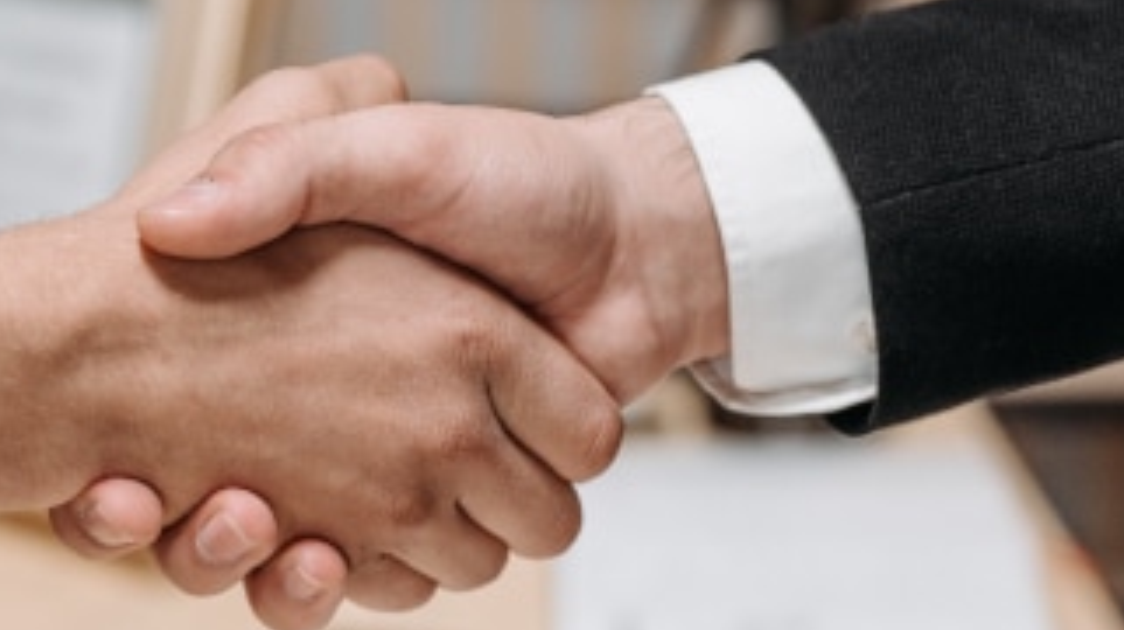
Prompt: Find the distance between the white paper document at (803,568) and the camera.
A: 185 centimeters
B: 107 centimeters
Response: A

